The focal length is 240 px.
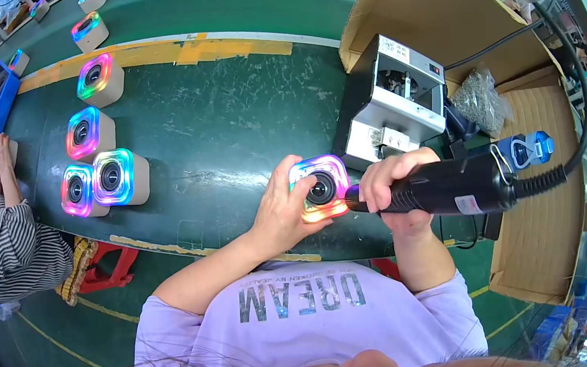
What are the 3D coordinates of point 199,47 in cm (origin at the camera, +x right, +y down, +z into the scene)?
(-19.1, -27.1, 38.6)

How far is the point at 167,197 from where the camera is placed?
36.3 centimetres

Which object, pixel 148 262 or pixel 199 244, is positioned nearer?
pixel 199 244

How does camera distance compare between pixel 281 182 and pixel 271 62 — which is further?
pixel 271 62

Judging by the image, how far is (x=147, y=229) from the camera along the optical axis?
35.0cm

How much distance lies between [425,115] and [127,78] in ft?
1.825

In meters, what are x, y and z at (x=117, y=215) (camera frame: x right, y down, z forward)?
(-0.331, 0.064, 0.346)

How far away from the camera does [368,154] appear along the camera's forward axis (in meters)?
0.331

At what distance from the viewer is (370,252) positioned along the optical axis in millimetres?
399

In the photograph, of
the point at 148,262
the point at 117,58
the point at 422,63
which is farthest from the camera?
the point at 148,262

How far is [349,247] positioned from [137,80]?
52.8 centimetres

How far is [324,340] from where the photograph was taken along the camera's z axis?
0.715ft

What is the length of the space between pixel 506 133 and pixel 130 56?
0.977 metres

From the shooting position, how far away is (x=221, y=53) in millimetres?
392

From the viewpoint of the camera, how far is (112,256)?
72.8 cm

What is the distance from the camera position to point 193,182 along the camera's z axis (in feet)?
1.214

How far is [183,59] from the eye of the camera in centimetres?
38.1

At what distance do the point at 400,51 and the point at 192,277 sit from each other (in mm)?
454

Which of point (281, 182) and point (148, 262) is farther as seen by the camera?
point (148, 262)

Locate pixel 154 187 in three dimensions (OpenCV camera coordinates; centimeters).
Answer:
(-24.4, 0.9, 36.0)

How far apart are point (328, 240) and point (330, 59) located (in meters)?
0.347

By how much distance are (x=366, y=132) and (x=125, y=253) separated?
1037mm

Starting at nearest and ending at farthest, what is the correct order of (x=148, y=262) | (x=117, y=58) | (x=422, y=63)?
(x=422, y=63)
(x=117, y=58)
(x=148, y=262)
